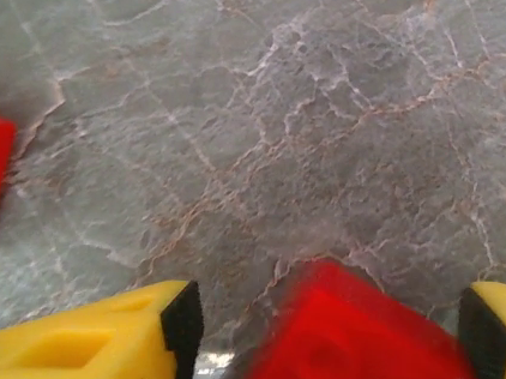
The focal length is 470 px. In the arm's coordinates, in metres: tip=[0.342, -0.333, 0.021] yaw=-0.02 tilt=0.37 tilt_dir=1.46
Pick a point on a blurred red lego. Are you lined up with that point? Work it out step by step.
Blurred red lego: pixel (342, 350)
Where the gripper would land: (329, 304)
Offset right in the picture ≈ 0.002 m
Offset up in the picture ≈ 0.000 m
Picture right, in the arm's axes = (cos(yaw), sin(yaw)) = (cos(-0.02), sin(-0.02)) = (1.000, -0.020)
Picture up, in the arm's axes = (-sin(yaw), cos(yaw)) = (0.020, 1.000)
Move = offset right * picture right + offset up * picture up = 0.002 * (1.000, -0.020) + 0.000 * (0.020, 1.000) = (0.002, 0.000) m
New position = tip + move = (0.342, -0.333) + (0.002, 0.000) = (0.344, -0.333) m
Length of the move = sqrt(0.002^2 + 0.000^2) = 0.002 m
Lined up (within 0.02 m)? 0.002 < 0.02, so yes
